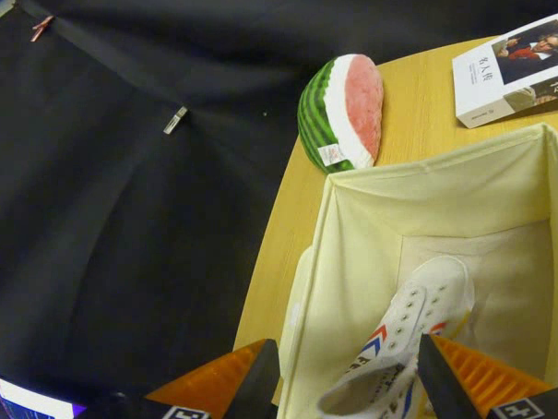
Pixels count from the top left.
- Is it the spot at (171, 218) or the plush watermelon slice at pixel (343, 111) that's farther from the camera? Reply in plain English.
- Looks like the spot at (171, 218).
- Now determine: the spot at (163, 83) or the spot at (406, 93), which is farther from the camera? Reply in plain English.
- The spot at (163, 83) is deeper.
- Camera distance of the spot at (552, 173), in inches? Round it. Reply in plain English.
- About 6 in from the camera.
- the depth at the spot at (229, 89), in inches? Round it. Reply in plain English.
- The spot at (229, 89) sits about 33 in away.
